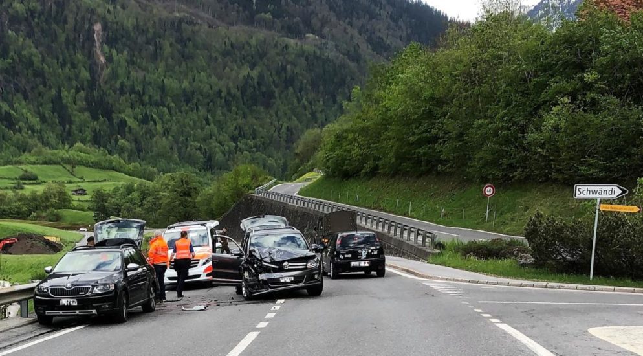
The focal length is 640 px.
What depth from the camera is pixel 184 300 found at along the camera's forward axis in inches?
700

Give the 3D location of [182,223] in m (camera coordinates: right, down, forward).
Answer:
(-5.56, 1.82, 25.39)

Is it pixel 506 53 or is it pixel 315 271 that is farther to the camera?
pixel 506 53

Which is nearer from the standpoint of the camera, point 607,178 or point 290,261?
point 290,261

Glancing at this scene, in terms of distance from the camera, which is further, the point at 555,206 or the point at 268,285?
the point at 555,206

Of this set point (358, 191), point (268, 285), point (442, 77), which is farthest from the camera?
point (358, 191)

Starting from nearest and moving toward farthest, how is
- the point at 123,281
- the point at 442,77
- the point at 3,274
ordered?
the point at 123,281 → the point at 3,274 → the point at 442,77

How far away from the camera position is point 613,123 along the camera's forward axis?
35.7 metres

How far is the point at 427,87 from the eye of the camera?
56.5 m

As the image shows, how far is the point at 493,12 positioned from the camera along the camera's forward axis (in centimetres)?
5200

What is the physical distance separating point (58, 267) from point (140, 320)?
7.09 feet

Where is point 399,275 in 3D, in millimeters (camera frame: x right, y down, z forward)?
(2954, 3689, 24141)

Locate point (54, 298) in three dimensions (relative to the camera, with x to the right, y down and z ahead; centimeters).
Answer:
(-523, 234, 1245)

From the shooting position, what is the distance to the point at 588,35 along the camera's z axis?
133ft

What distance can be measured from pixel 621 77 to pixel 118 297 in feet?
113

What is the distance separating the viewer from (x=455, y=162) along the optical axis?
51281 millimetres

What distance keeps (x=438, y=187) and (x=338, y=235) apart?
31.6 meters

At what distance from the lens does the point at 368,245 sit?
22.8 metres

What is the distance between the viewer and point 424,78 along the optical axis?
57.3 metres

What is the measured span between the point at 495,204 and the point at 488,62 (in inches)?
553

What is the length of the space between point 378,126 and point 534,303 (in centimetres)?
5351

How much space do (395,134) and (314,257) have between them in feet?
145

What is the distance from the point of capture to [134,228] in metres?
34.8
